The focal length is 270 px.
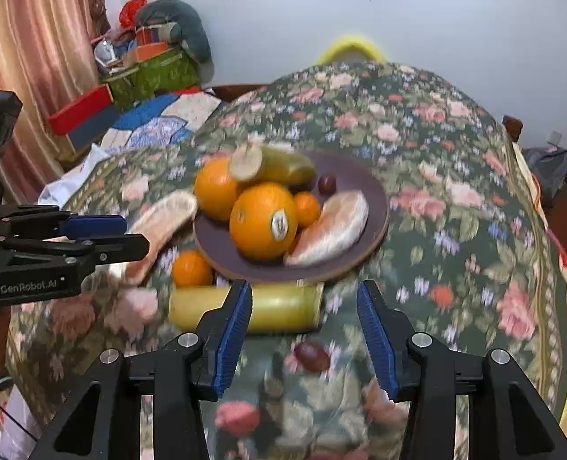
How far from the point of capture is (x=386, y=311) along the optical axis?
90 millimetres

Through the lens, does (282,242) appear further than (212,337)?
Yes

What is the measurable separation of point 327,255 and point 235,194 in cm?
10.0

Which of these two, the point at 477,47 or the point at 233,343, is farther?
the point at 477,47

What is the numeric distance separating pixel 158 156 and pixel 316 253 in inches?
11.02

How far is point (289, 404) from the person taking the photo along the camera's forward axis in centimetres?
15.4

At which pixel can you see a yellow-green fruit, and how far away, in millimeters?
(286, 167), 245 millimeters

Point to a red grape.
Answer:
[313,356]

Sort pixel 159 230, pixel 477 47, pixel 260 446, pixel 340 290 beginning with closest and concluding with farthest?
pixel 260 446
pixel 340 290
pixel 159 230
pixel 477 47

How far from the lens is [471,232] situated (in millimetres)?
237

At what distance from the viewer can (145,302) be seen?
0.721ft

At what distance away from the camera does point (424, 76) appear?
19.73 inches

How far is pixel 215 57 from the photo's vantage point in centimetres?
144.6

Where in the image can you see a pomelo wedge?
(333,229)

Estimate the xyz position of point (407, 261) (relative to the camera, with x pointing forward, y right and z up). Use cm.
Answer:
(22.1, 10.8, -2.8)

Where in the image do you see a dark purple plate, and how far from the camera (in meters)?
[377,202], 0.255 meters

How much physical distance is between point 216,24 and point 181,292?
1.699 meters

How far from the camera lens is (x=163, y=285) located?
9.19 inches

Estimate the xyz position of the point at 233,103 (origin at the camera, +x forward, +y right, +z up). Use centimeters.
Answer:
(65.4, -13.5, 32.7)

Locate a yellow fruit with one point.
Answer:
(275,307)

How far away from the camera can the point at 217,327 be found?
0.085 metres

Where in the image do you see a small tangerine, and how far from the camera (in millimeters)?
[192,268], 212 millimeters

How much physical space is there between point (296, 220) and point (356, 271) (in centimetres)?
6.5
